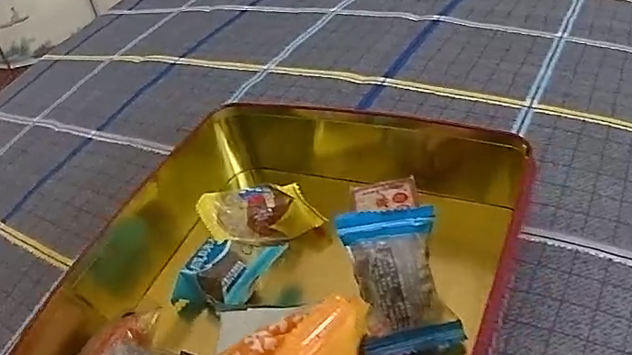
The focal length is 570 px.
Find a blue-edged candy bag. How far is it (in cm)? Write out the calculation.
Position in the image: (411, 319)
Edges: (385, 210), (415, 352)
Size in the image = √((415 - 385)² + (352 - 210)²) = 145 px
Physical size ≈ 6.0 cm
Depth = focal length × physical size / size in the image = 570 × 6.0 / 145 = 23.6 cm
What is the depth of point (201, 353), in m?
0.245
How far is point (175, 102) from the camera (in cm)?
40.8
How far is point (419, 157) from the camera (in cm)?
27.8
